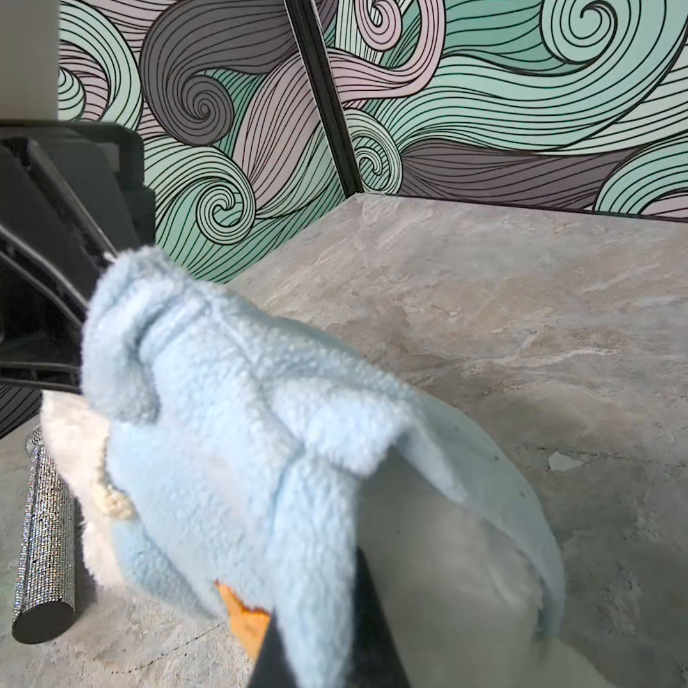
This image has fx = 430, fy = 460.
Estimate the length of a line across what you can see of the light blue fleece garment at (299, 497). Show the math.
True size ~ 5.9 cm
Edges: (218, 617), (384, 373)
Apparent size = sqrt((384 - 218)**2 + (617 - 373)**2) = 295 px
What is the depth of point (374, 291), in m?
0.542
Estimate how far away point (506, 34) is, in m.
0.522
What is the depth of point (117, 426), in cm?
9.1
